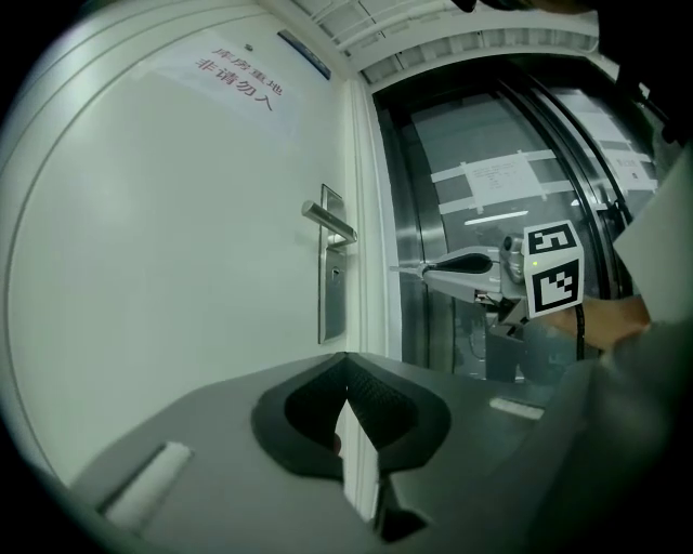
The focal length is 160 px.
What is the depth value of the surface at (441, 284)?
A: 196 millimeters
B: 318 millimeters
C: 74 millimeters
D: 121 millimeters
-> A
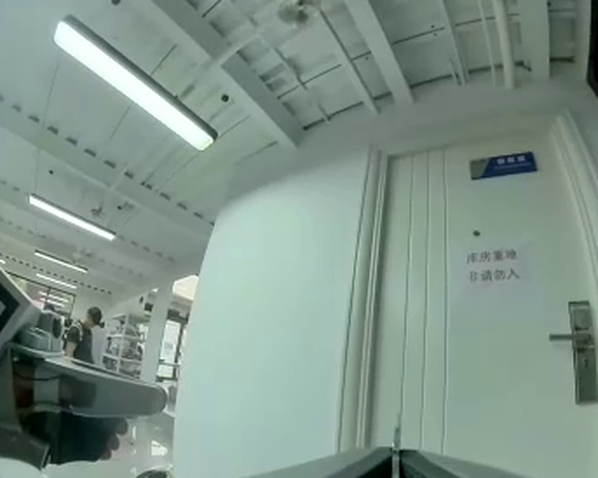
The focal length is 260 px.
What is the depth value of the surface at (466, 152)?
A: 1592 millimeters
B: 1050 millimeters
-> B
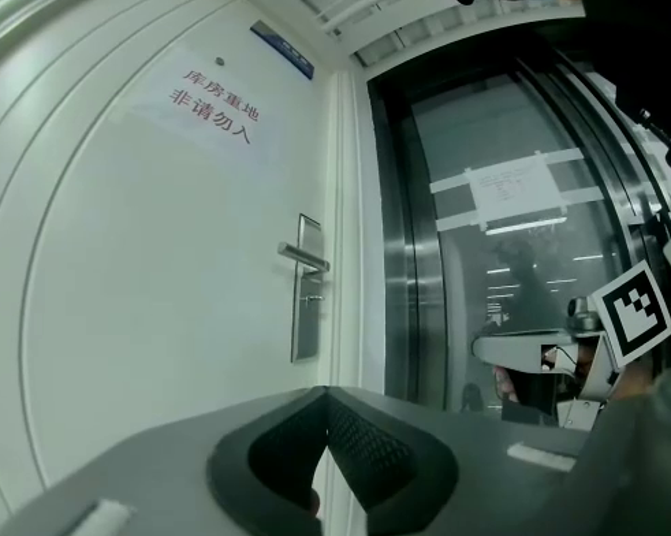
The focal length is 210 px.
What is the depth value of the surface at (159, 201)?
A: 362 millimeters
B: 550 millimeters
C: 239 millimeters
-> C
